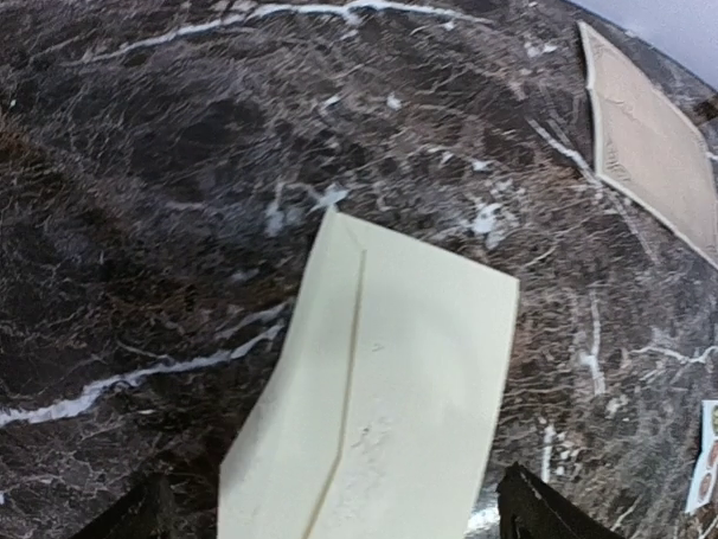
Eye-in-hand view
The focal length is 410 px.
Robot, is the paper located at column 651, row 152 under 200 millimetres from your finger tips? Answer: No.
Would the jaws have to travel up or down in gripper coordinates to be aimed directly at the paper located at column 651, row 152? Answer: Up.
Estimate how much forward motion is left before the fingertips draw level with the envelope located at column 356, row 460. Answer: 0.06 metres.
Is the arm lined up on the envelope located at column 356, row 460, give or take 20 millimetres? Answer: No.
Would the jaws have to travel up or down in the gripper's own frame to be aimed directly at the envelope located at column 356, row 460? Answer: Down.
